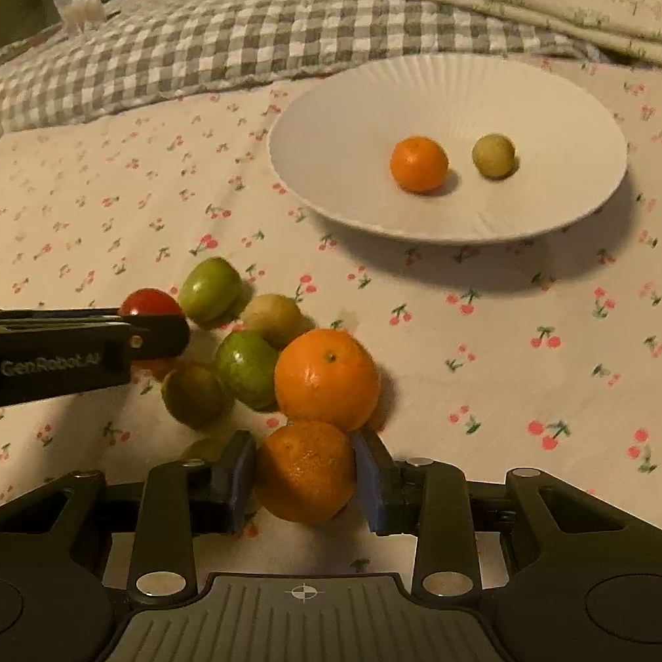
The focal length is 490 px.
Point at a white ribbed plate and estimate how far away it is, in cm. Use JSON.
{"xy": [553, 134], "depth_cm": 26.3}
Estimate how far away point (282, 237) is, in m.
0.283
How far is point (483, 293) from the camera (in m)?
0.225
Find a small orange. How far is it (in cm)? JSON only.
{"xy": [305, 470], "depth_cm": 12.5}
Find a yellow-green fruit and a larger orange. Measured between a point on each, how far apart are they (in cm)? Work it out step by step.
Yellow-green fruit: at (493, 155), depth ≈ 26.1 cm
Larger orange: at (326, 379), depth ≈ 18.1 cm
Offset in the image plane ≈ 15.8 cm
Depth offset = 26.1 - 18.1 = 8.0 cm
Straight-line distance = √(offset in the image plane² + depth offset²) = √(15.8² + 8.0²) = 17.7 cm
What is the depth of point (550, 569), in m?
0.056
